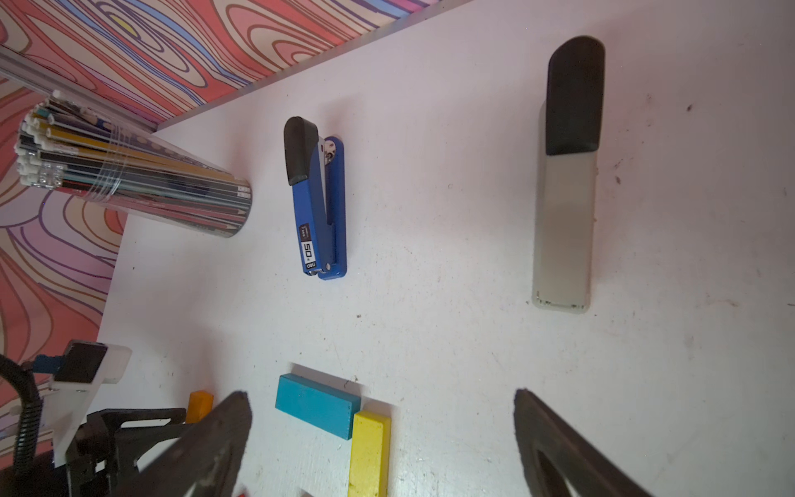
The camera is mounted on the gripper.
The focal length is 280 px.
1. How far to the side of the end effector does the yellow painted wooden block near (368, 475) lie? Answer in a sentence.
Centering the tool tip on the yellow painted wooden block near (368, 475) calls for a sideways translation of 0.016 m left.
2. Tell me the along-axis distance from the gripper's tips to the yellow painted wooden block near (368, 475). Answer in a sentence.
Looking down the gripper's axis, the fingertips are behind the yellow painted wooden block near (368, 475) by 0.060 m.
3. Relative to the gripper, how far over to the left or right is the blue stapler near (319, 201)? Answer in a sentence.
Lining my fingers up with the blue stapler near (319, 201) takes a sideways move of 0.071 m left.
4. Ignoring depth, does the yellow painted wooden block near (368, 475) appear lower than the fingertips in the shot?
Yes.
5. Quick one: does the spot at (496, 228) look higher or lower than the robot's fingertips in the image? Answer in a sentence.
In the image, the spot at (496, 228) appears higher than the robot's fingertips.
